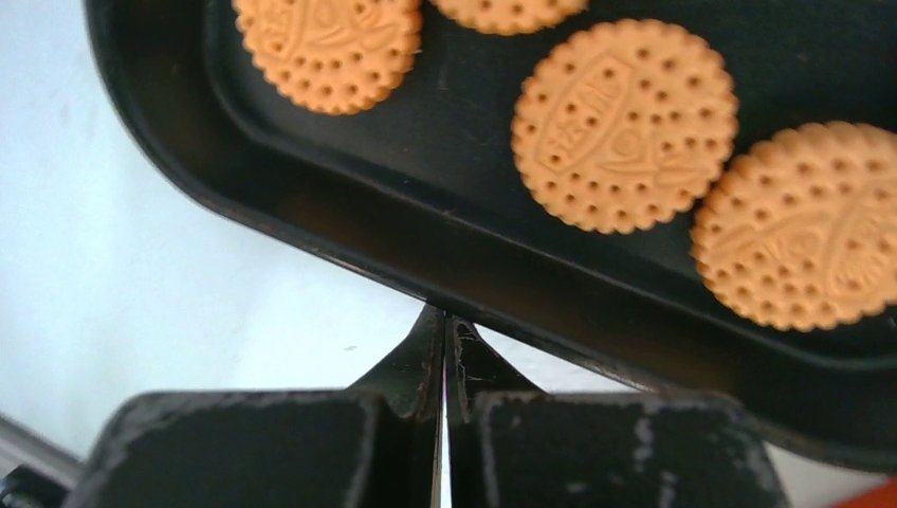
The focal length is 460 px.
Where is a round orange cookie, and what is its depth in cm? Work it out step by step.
Position in the image: (624, 127)
Edges: (512, 126), (736, 126)
Apparent size = 736 - 512 = 224 px
Actual size ≈ 4.8 cm
Distance = focal length * actual size / apparent size = 460 * 4.8 / 224 = 9.9 cm
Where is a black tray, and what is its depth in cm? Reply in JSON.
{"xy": [384, 187], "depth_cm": 13.6}
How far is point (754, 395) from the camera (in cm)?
11.7
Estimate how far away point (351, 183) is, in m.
0.136
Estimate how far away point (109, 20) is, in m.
0.112
